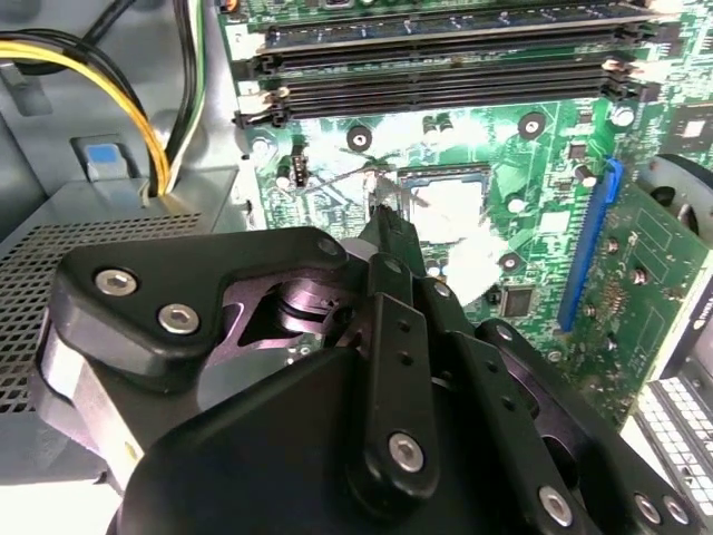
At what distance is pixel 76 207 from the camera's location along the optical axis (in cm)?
19.3

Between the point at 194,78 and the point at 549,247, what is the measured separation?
7.39 inches

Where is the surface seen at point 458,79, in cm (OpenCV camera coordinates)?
(4.1, -7.4, 17.5)

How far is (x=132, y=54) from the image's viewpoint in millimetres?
181

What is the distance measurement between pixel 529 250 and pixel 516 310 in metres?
0.043

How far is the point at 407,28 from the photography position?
0.482 feet

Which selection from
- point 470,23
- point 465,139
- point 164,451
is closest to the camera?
point 164,451

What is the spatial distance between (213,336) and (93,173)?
0.591ft

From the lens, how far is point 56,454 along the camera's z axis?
97 millimetres

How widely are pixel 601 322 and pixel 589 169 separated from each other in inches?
2.96

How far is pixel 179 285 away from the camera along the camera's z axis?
7.9 centimetres

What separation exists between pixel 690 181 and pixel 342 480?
16.5cm

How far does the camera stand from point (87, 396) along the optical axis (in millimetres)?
71

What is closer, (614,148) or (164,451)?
(164,451)

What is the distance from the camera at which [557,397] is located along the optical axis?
4.09 inches

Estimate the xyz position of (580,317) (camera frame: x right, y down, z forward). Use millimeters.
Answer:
(123, 29, 238)

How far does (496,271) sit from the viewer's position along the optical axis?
0.240m

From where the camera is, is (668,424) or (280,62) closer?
(280,62)

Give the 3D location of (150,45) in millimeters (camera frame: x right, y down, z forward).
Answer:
(-83, -89, 178)

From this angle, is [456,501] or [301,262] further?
[301,262]

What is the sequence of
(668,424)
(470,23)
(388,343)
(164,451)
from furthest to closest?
(668,424)
(470,23)
(388,343)
(164,451)

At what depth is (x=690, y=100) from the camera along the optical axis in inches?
7.29

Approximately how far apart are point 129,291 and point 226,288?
1.8cm
